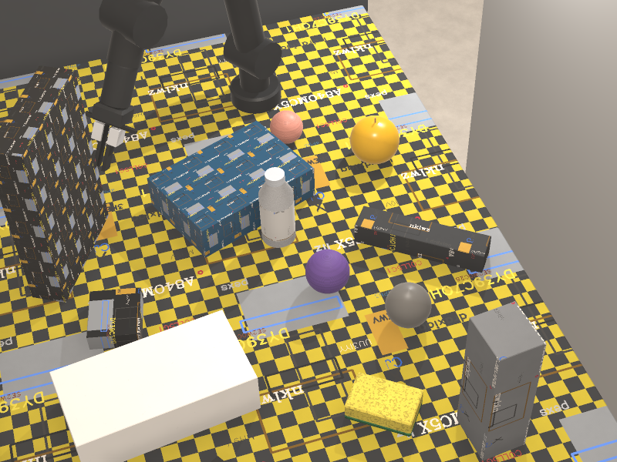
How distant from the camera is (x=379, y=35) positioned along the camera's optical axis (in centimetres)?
206.6

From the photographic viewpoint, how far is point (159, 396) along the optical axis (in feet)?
4.633

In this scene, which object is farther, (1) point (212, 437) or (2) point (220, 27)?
(2) point (220, 27)

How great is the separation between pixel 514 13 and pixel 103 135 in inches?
35.11

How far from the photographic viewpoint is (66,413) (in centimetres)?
139.9

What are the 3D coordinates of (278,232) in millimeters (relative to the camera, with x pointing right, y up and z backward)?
(-46, -3, -1664)

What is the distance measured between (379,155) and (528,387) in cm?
56.6

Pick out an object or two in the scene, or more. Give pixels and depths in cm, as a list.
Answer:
- sponge [383,404]: 144.4 cm
- box [499,379]: 128.6 cm

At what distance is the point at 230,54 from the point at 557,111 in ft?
2.083

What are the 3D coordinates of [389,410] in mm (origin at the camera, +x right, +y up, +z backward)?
(109, -239, -1438)

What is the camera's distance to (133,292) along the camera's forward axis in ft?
5.230

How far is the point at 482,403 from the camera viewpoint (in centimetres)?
135.0

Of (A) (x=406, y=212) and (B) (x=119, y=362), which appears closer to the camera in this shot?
(B) (x=119, y=362)

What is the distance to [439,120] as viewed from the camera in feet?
10.908

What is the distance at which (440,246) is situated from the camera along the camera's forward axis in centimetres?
163.1

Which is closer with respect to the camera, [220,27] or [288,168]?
[288,168]

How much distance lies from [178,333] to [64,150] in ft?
1.023

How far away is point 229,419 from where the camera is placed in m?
1.467
